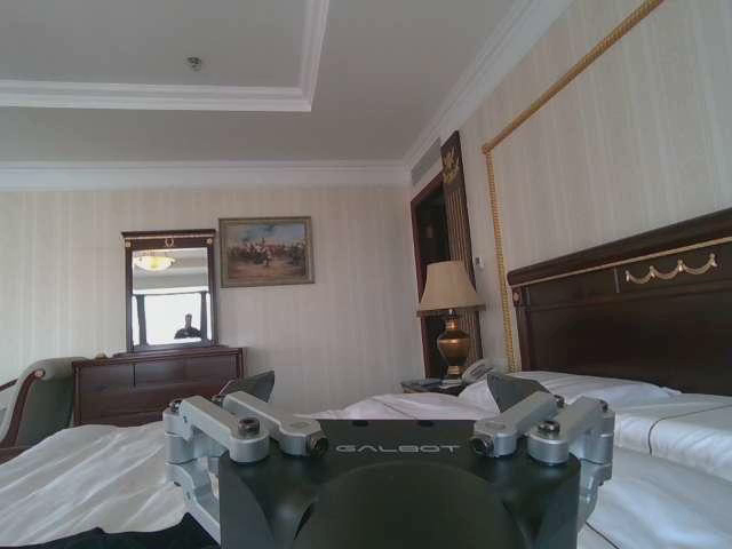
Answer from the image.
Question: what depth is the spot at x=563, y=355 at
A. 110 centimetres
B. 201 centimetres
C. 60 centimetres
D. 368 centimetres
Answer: B

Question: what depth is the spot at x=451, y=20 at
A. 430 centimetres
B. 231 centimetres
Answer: B

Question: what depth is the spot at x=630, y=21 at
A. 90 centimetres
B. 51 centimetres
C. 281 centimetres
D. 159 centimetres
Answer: D

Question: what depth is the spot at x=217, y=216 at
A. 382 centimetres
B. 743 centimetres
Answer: A

